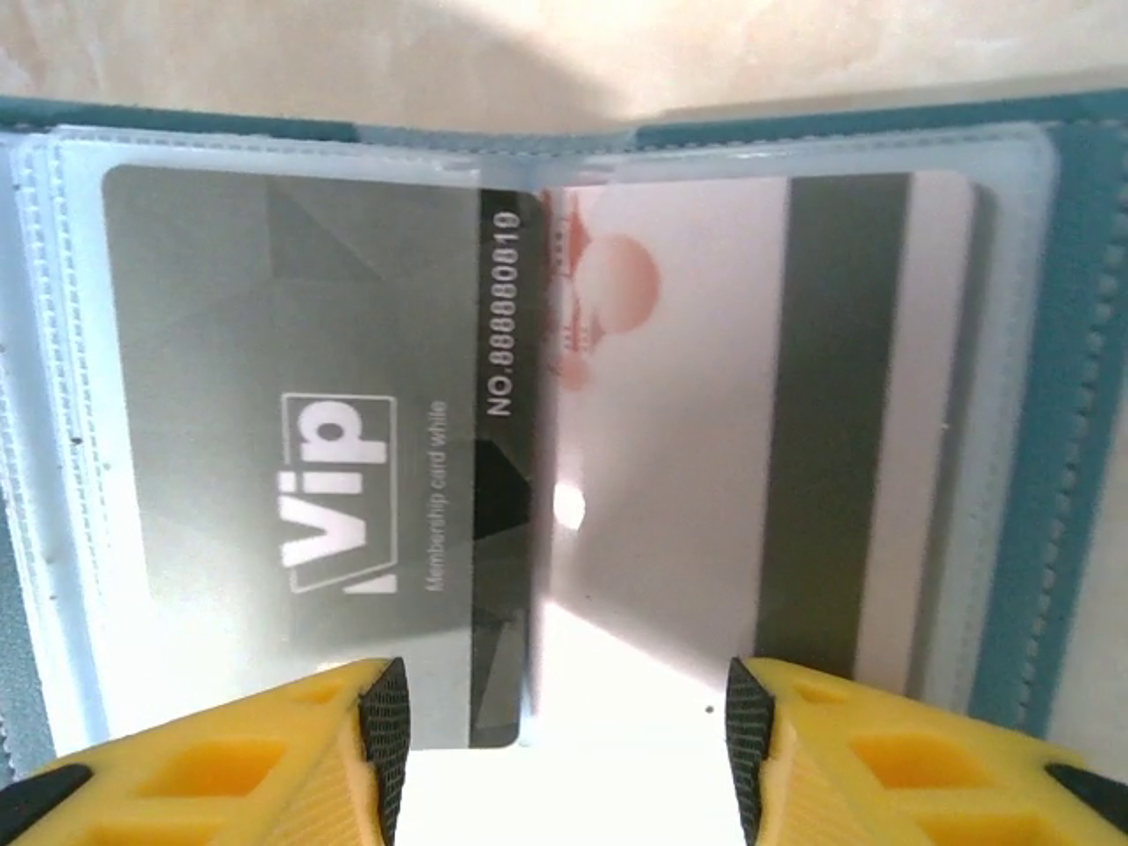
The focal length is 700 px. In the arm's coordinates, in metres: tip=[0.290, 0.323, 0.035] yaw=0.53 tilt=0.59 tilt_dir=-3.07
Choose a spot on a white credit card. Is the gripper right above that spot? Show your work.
White credit card: pixel (705, 441)
Where the gripper would land: (612, 650)
Error right in the picture ≈ 0.013 m
Error up in the picture ≈ 0.033 m
Picture right, in the arm's axes = (cos(yaw), sin(yaw)) = (cos(0.53), sin(0.53)) = (0.863, 0.506)
Picture up, in the arm's axes = (-sin(yaw), cos(yaw)) = (-0.506, 0.863)
Move = error right × picture right + error up × picture up = 0.013 × (0.863, 0.506) + 0.033 × (-0.506, 0.863) = (-0.005, 0.035) m
Goal = tip + move = (0.290, 0.323) + (-0.005, 0.035) = (0.285, 0.358) m
Distance to move = √((-0.005)² + 0.035²) = 0.035 m
Lined up (within 0.02 m)? 0.035 ≥ 0.02, so no
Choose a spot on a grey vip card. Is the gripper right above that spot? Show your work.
Grey vip card: pixel (265, 353)
Where the gripper would land: (612, 650)
Error right in the picture ≈ -0.042 m
Error up in the picture ≈ 0.045 m
Picture right, in the arm's axes = (cos(yaw), sin(yaw)) = (cos(0.53), sin(0.53)) = (0.863, 0.506)
Picture up, in the arm's axes = (-sin(yaw), cos(yaw)) = (-0.506, 0.863)
Move = error right × picture right + error up × picture up = -0.042 × (0.863, 0.506) + 0.045 × (-0.506, 0.863) = (-0.059, 0.018) m
Goal = tip + move = (0.290, 0.323) + (-0.059, 0.018) = (0.231, 0.341) m
Distance to move = √((-0.059)² + 0.018²) = 0.062 m
Lined up (within 0.02 m)? 0.062 ≥ 0.02, so no
